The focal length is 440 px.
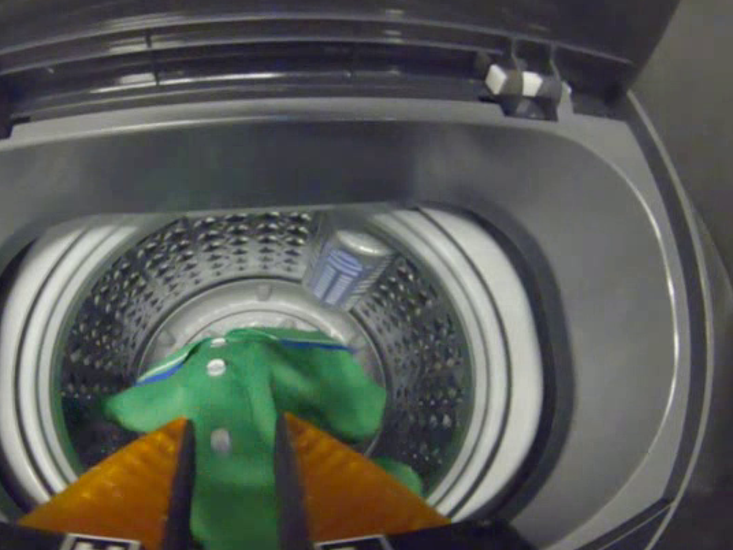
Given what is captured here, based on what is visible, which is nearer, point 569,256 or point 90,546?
point 90,546

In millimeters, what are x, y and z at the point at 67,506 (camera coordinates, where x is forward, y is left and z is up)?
(73, 65, -67)

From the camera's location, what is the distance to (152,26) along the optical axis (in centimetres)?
12.0

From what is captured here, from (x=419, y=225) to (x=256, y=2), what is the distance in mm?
146

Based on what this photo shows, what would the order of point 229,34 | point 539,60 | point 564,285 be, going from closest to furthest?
point 229,34 < point 539,60 < point 564,285

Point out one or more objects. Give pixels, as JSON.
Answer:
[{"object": "green shirt", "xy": [246, 396]}]

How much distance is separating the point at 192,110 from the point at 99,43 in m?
0.049

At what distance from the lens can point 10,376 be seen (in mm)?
156

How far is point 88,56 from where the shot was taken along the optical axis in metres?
0.122

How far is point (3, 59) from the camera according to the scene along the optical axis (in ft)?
0.347

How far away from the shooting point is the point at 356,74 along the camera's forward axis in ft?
0.529

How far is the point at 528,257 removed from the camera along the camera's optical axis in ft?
0.717

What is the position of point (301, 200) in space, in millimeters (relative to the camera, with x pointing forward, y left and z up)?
(200, 29, 40)

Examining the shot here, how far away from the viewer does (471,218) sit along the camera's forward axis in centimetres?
23.0

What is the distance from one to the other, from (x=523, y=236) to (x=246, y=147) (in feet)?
0.471

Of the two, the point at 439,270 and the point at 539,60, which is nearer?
the point at 539,60

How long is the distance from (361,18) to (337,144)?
0.060 m

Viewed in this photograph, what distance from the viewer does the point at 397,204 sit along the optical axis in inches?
8.70
